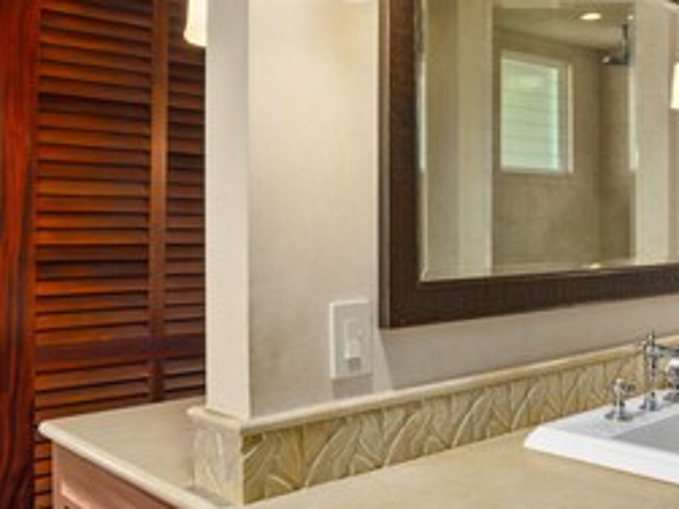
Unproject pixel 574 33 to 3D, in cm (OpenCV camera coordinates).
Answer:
(51, -49, 175)

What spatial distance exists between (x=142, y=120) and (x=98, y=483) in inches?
54.9

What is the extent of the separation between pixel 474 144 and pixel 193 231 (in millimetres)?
1457

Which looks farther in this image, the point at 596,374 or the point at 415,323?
the point at 596,374

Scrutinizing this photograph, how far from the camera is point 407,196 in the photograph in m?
1.44

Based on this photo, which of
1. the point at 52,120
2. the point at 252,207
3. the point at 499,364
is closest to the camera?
the point at 252,207

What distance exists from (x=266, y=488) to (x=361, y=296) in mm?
326

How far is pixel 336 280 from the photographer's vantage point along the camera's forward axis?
4.53 feet

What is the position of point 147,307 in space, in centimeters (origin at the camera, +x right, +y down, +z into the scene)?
(-56, 16, 279)

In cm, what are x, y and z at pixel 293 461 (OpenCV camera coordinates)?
(-6, 31, 132)

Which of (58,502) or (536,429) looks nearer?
(536,429)

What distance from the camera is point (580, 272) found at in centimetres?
172

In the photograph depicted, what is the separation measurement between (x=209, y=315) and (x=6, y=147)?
1421 mm

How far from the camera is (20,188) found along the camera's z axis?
2585 mm

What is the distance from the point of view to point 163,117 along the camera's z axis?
2.78 m

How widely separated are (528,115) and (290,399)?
765 mm

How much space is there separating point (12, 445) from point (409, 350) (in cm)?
158

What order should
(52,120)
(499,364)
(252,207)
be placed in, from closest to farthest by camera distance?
1. (252,207)
2. (499,364)
3. (52,120)

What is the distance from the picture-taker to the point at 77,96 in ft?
8.74

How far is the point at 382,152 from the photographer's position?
141cm

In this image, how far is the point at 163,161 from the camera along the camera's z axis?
9.14ft

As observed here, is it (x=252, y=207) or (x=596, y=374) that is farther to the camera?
(x=596, y=374)

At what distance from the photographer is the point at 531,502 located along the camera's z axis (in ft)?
3.89
